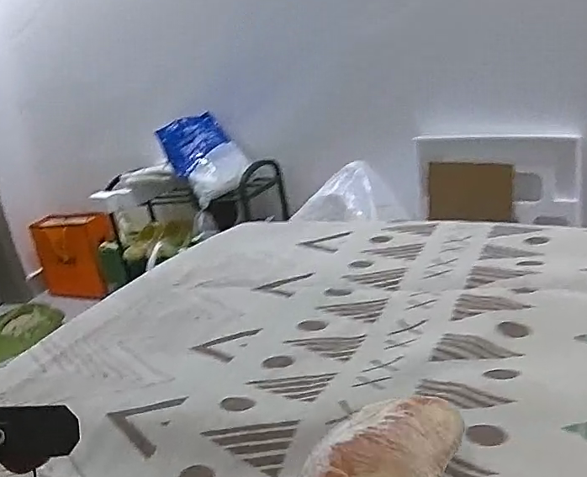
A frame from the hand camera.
additional distance the point at (232, 148) beyond the point at (500, 111) (feet)	1.3
farther target (the point at (138, 0), the point at (57, 349))	point at (138, 0)
nearer of the point at (116, 178) and the point at (436, 191)	point at (436, 191)
3D distance between the point at (116, 178) and the point at (500, 111) (feet)	4.4
